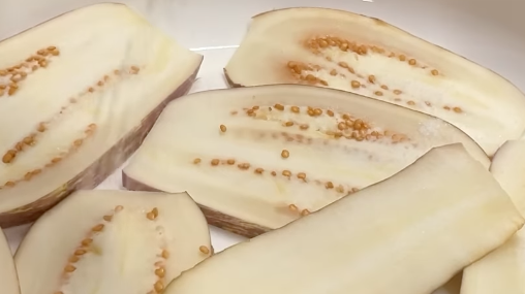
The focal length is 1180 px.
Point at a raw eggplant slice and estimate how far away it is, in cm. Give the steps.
Location: (281, 150)
Edges: (126, 165), (464, 134)
Apparent size = √((464 − 126)² + (165 − 134)²) = 339 px
Actual size ≈ 10.5 cm
Depth = focal length × actual size ÷ apparent size = 1180 × 10.5 ÷ 339 = 36.5 cm
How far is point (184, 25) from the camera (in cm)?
42.4
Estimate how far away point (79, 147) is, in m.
0.364
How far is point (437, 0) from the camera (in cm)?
41.9
